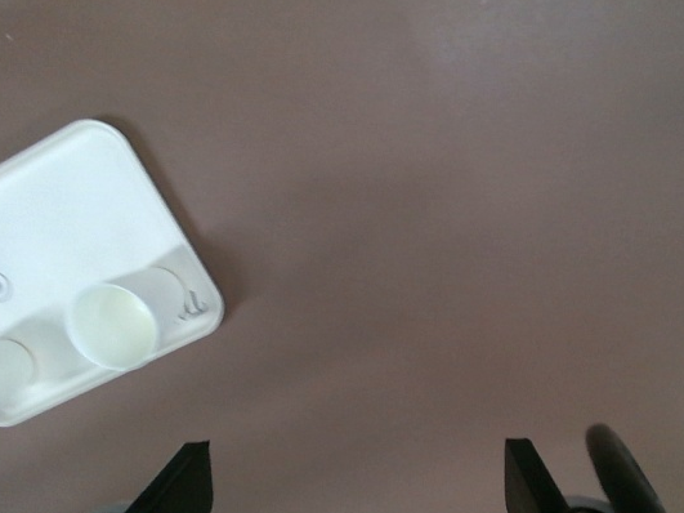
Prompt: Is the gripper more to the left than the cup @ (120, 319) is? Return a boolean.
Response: false

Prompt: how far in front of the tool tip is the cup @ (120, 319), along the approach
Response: Something like 27.1 centimetres.

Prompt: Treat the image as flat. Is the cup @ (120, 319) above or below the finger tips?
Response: The cup @ (120, 319) appears above the finger tips in the image.

